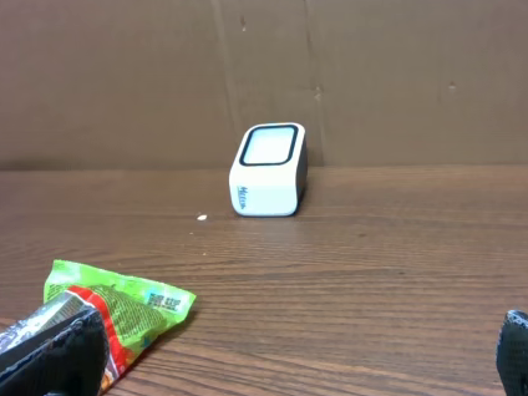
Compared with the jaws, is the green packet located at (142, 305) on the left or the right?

Left.

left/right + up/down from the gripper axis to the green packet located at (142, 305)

141 millimeters to the left and 175 millimeters down.

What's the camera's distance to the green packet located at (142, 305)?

Approximately 357 millimeters.

